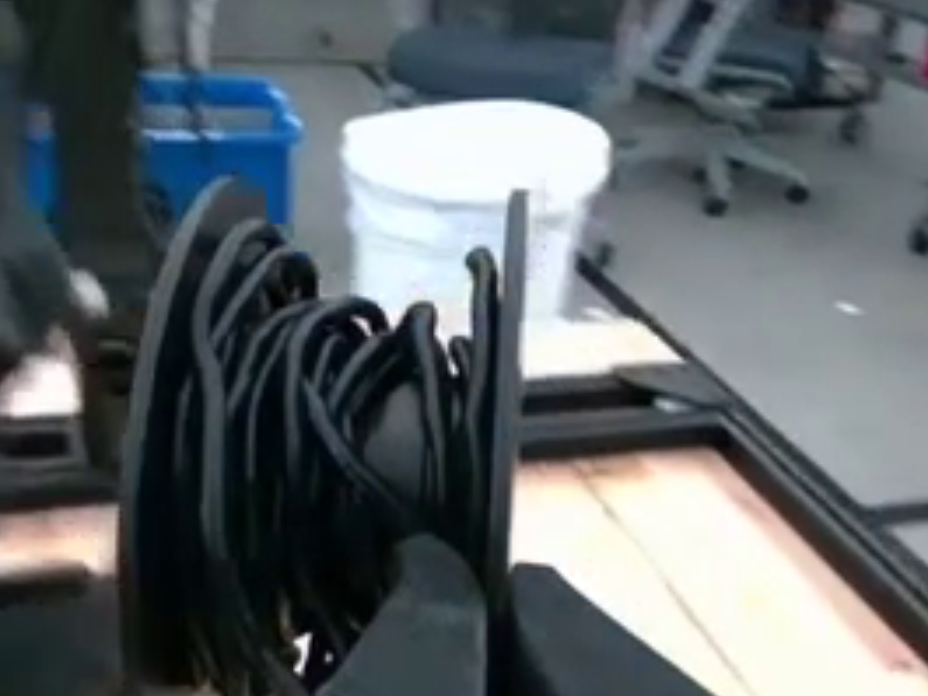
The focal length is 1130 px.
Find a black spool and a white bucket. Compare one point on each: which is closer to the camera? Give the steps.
Black spool: at (320, 442), depth ≈ 12.4 cm
White bucket: at (435, 159), depth ≈ 174.5 cm
Comparison: 12.4 < 174.5
Closer: black spool
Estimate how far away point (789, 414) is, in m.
2.40
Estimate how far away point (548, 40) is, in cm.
285.5
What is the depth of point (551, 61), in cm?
266.4
